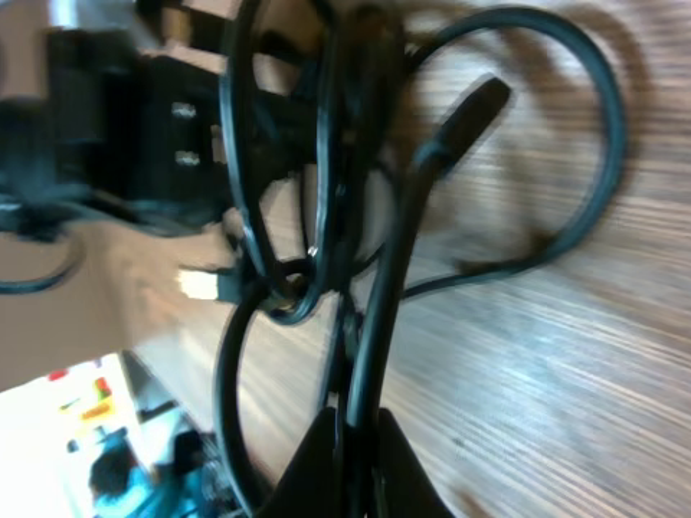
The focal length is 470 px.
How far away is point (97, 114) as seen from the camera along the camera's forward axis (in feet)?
0.572

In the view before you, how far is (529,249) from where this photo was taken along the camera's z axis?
163 millimetres

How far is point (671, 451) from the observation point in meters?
0.145

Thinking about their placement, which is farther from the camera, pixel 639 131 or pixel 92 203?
pixel 92 203

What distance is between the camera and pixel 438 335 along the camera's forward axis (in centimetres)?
21.4

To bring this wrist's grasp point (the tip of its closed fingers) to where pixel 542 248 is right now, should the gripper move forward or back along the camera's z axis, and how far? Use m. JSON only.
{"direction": "forward", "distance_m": 0.064}

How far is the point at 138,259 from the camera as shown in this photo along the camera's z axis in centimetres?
61.6

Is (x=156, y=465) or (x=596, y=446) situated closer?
(x=596, y=446)

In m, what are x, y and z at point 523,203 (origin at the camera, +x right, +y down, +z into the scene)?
(0.062, -0.019, 0.160)

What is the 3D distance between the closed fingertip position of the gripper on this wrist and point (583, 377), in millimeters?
106

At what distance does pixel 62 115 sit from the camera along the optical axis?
16.8 centimetres

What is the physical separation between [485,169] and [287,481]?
0.135 metres

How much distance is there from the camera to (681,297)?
5.11 inches

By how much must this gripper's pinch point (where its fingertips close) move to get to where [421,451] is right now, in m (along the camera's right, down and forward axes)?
(0.039, 0.070, 0.158)

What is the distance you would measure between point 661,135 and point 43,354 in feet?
2.965

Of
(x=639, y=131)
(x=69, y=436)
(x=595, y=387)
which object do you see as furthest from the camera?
(x=69, y=436)

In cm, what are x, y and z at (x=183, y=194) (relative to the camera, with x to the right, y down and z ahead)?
(-6.6, -2.6, 19.2)

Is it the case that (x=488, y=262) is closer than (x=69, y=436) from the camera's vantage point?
Yes

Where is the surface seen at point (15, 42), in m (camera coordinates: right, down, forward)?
(-0.453, -0.298, 0.646)

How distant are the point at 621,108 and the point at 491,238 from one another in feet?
0.207

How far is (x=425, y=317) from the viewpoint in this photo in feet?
0.711

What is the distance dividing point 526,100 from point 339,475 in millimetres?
130

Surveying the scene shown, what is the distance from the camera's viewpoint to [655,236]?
130 millimetres

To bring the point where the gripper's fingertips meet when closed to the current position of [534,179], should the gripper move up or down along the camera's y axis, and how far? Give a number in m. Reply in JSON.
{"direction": "up", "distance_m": 0.061}

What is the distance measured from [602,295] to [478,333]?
0.186ft

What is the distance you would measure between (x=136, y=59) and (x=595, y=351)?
20.2cm

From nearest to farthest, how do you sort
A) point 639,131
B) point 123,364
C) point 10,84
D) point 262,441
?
1. point 639,131
2. point 262,441
3. point 10,84
4. point 123,364
